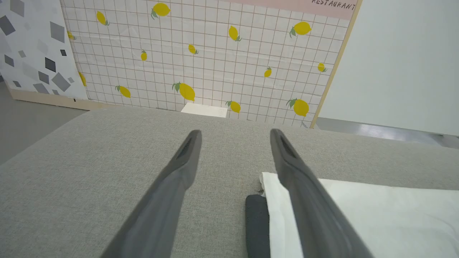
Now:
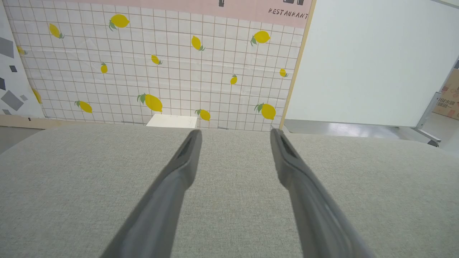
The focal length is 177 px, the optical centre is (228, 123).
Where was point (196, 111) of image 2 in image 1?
[227, 102]
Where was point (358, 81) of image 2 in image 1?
[403, 81]
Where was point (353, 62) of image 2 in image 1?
[399, 59]
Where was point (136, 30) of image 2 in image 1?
[176, 19]
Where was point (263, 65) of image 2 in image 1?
[300, 58]
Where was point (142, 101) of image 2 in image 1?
[177, 90]
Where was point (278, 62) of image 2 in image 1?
[317, 55]
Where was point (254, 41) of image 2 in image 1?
[293, 33]
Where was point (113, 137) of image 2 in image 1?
[158, 121]
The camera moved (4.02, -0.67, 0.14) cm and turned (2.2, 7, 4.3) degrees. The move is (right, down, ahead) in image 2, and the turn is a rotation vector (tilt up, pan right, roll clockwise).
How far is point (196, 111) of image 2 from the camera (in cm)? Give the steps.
In image 1: (227, 102)
Lens distortion: small
With the camera's turn undone = (227, 102) rotated by (-2.2, -7, -4.3) degrees = (204, 110)
Shift in x = 204 - 196 = 8 px, too small to triangulate
Estimated depth ≈ 93.0 cm
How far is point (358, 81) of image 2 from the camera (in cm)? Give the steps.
In image 1: (403, 81)
Lens distortion: too large to triangulate
Estimated depth ≈ 108.0 cm
